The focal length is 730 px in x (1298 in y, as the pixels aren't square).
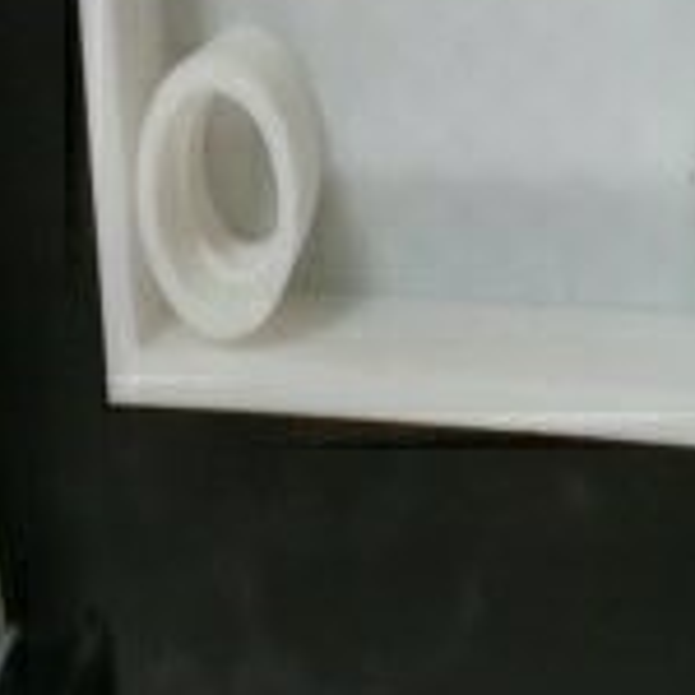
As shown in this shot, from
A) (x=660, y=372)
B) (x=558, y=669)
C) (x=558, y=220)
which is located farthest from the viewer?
(x=558, y=669)

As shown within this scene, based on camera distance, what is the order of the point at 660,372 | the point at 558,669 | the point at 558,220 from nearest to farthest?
1. the point at 660,372
2. the point at 558,220
3. the point at 558,669

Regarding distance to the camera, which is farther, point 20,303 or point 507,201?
point 20,303

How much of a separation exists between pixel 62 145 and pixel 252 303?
6.2cm

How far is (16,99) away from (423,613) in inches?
4.88

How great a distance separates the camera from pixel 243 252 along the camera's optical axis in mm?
166

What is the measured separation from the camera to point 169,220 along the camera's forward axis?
15.3 centimetres

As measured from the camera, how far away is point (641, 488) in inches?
6.91

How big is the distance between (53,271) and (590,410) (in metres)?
0.130

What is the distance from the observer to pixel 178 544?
0.197m

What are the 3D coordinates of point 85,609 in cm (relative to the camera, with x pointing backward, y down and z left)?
(-20.5, 4.0, 7.2)

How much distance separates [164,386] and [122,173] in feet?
0.085

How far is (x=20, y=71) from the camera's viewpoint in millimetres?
177

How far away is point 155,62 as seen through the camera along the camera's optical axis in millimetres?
164

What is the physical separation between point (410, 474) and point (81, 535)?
89 mm

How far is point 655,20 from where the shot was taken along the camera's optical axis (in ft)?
0.502

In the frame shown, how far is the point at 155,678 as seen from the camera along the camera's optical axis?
206 millimetres

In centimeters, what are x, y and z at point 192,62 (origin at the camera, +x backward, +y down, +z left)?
(-14.5, -3.2, 3.1)

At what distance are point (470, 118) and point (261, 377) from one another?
0.057 metres

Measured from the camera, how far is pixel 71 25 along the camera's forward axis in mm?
172

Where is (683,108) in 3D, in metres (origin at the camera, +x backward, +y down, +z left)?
(-0.156, -0.029, -0.073)

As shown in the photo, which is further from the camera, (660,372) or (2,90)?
(2,90)
